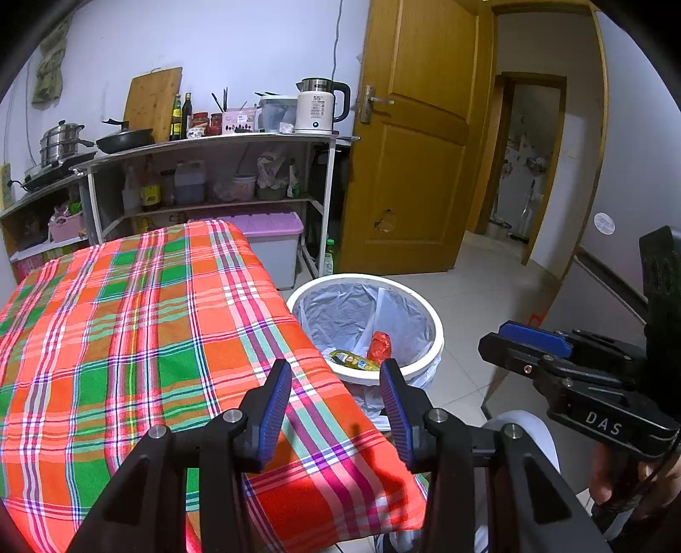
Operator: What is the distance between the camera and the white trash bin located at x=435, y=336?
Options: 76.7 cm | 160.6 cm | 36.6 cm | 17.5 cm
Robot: 36.6 cm
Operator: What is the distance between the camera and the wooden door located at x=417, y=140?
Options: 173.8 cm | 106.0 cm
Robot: 106.0 cm
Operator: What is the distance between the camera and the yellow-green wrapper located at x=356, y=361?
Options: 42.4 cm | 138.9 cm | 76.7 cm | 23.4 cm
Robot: 42.4 cm
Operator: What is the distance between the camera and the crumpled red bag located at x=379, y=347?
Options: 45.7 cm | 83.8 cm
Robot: 45.7 cm
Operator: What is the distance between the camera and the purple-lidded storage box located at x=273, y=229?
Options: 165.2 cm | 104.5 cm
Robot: 104.5 cm
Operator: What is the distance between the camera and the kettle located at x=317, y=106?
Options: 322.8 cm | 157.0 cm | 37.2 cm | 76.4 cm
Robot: 76.4 cm
